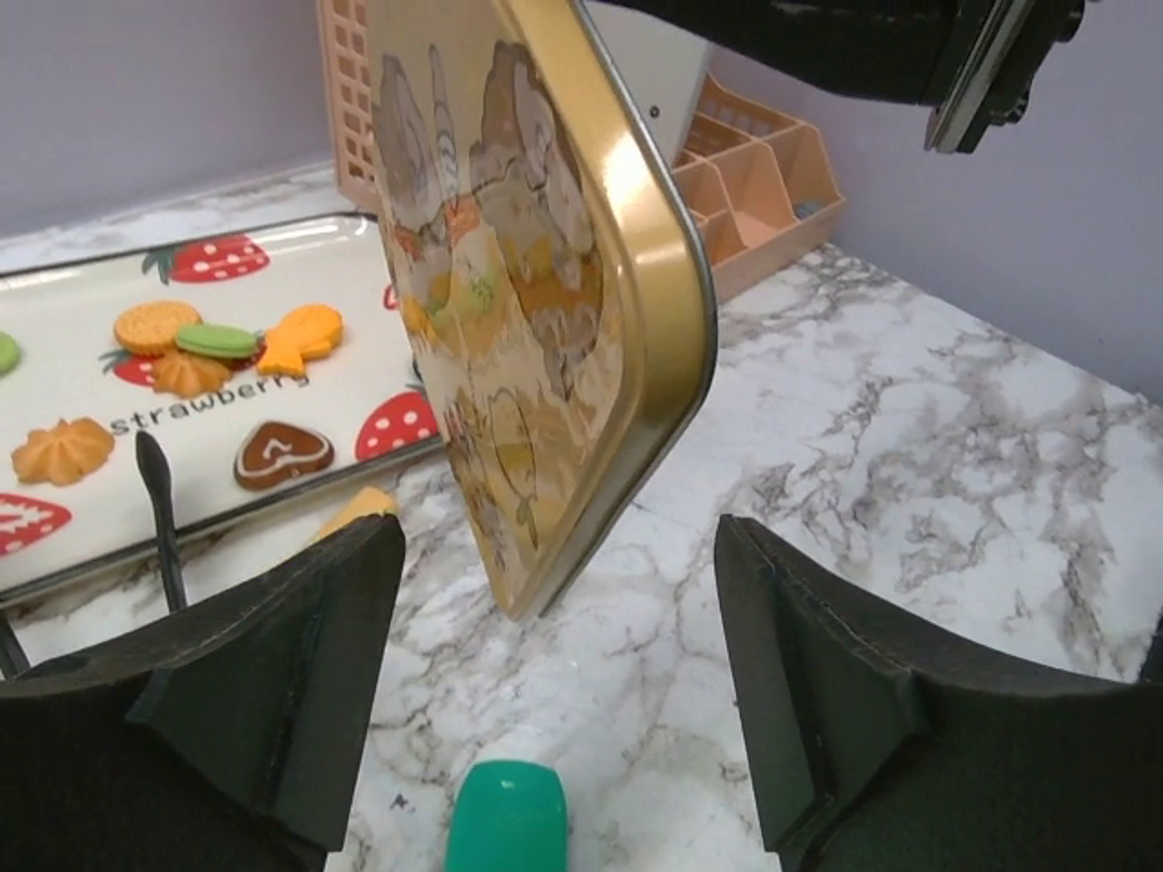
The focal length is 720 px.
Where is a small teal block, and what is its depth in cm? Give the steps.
Pixel: (509, 818)
Edge pixels: (453, 815), (567, 815)
Span in pixels = 567 - 453 = 114 px
Physical span: about 4.2 cm
Depth = focal length * physical span / span in pixels = 720 * 4.2 / 114 = 26.5 cm
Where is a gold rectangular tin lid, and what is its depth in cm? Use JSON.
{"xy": [527, 309], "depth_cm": 14.1}
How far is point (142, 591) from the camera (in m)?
0.324
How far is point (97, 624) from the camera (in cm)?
31.0
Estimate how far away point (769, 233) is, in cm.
61.8
